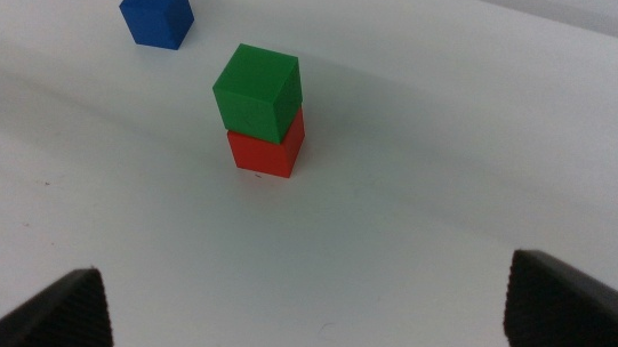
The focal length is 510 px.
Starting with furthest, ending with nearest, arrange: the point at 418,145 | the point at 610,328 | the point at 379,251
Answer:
the point at 418,145, the point at 379,251, the point at 610,328

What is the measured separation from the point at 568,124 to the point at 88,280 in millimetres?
471

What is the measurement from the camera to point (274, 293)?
0.400 m

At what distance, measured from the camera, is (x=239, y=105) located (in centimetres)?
39.1

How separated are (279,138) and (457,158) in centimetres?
16.2

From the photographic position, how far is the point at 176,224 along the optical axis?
433 millimetres

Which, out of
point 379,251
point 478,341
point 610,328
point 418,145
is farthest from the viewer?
point 418,145

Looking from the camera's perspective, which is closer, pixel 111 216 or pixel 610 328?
pixel 610 328

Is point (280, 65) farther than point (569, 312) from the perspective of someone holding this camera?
Yes

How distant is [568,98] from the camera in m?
0.497

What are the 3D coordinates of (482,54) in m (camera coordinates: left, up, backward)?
(-0.175, 0.120, -0.533)

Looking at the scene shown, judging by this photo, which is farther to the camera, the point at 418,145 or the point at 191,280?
the point at 418,145

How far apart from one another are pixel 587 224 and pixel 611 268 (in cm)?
3.9

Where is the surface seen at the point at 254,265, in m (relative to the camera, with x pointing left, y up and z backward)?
(0.044, -0.074, -0.412)

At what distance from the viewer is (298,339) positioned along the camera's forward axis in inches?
15.00

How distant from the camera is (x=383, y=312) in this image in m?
0.390

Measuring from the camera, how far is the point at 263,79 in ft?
1.266

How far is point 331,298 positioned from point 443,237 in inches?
4.04

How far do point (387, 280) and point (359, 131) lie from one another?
0.475 ft

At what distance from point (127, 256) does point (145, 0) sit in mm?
261

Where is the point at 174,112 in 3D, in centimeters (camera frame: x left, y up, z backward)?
(13.1, 6.0, -49.7)

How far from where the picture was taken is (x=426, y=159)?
0.461 metres

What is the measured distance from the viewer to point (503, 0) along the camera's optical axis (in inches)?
24.94
